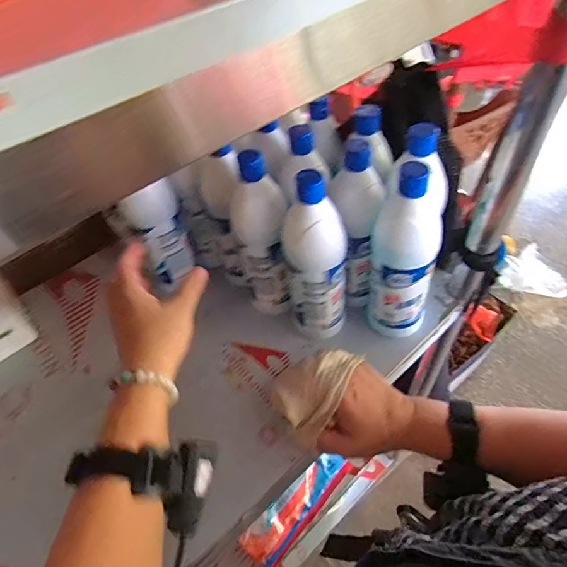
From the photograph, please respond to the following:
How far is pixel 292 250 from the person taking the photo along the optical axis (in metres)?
0.423

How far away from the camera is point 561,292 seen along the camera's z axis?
1.872 meters

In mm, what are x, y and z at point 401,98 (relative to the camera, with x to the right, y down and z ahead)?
(142, -223, 476)

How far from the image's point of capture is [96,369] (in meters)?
0.515

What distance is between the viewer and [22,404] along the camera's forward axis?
19.41 inches

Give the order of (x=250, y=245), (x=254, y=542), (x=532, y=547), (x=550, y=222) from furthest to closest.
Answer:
(x=550, y=222)
(x=254, y=542)
(x=250, y=245)
(x=532, y=547)

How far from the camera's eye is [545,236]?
219.6 centimetres

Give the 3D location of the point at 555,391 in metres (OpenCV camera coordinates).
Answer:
(1.073, 0.424, 1.573)

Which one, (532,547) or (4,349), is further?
(4,349)

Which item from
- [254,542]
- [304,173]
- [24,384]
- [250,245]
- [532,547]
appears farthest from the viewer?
[254,542]

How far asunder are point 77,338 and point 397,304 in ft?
1.408

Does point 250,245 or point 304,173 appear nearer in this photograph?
point 304,173

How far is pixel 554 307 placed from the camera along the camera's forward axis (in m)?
1.780

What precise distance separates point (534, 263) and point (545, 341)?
0.446m

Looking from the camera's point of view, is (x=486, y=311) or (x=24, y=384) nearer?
(x=24, y=384)

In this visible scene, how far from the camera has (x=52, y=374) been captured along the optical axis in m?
0.519

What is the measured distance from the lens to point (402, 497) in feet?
4.436

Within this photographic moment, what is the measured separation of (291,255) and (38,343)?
1.289ft

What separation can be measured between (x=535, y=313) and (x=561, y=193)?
1066 mm

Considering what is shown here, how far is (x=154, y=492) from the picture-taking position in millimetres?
299

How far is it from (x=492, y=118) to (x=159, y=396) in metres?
0.881

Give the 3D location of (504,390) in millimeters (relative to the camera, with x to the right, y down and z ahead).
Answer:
(857, 412, 1548)
